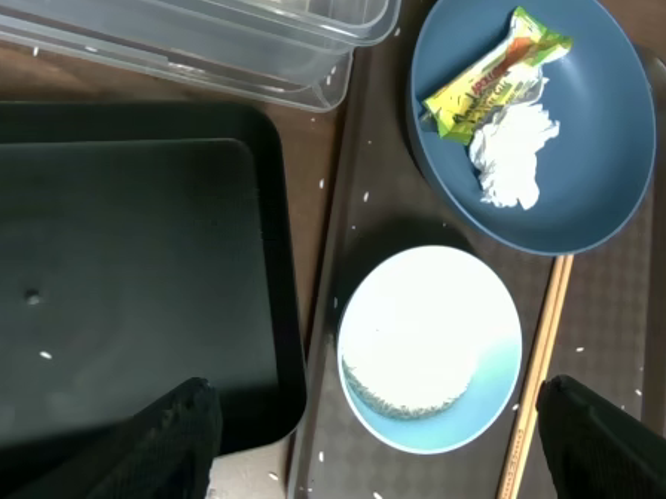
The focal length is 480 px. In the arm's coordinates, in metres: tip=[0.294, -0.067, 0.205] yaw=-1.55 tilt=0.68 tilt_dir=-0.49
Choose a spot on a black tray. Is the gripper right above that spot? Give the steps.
Black tray: at (95, 245)
Spot straight below the gripper: (243, 326)
Offset right in the picture ≈ -0.083 m
Offset up in the picture ≈ 0.046 m
Picture right, in the arm's axes = (cos(yaw), sin(yaw)) = (cos(-1.55), sin(-1.55)) = (0.021, -1.000)
Picture up, in the arm's axes = (-sin(yaw), cos(yaw)) = (1.000, 0.021)
Move = offset right × picture right + offset up × picture up = -0.083 × (0.021, -1.000) + 0.046 × (1.000, 0.021) = (0.044, 0.084) m
Goal = tip + move = (0.294, -0.067) + (0.044, 0.084) = (0.338, 0.017) m
Length of the move = √(0.044² + 0.084²) = 0.095 m
Lined up (within 0.02 m)? 0.095 ≥ 0.02, so no
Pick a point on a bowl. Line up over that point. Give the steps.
Bowl: at (433, 284)
Spot straight below the gripper: (243, 326)
Offset right in the picture ≈ 0.116 m
Offset up in the picture ≈ 0.027 m
Picture right, in the arm's axes = (cos(yaw), sin(yaw)) = (cos(-1.55), sin(-1.55)) = (0.021, -1.000)
Picture up, in the arm's axes = (-sin(yaw), cos(yaw)) = (1.000, 0.021)
Move = offset right × picture right + offset up × picture up = 0.116 × (0.021, -1.000) + 0.027 × (1.000, 0.021) = (0.029, -0.115) m
Goal = tip + move = (0.294, -0.067) + (0.029, -0.115) = (0.323, -0.182) m
Length of the move = √(0.029² + (-0.115)²) = 0.119 m
Already lined up (within 0.02 m)? 0.119 ≥ 0.02, so no
